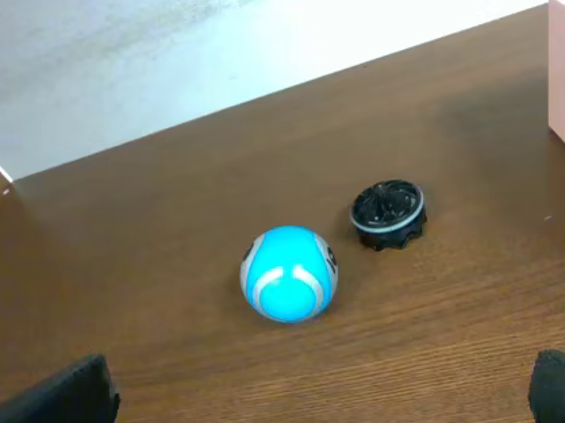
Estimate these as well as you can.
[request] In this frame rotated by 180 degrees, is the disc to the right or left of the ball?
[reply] Left
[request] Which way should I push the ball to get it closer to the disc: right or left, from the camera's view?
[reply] Right
